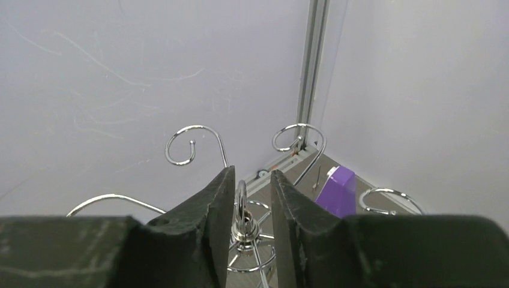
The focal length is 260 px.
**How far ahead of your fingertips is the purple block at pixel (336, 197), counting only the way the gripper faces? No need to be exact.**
108 mm

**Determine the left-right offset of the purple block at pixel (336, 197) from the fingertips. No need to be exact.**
126 mm right

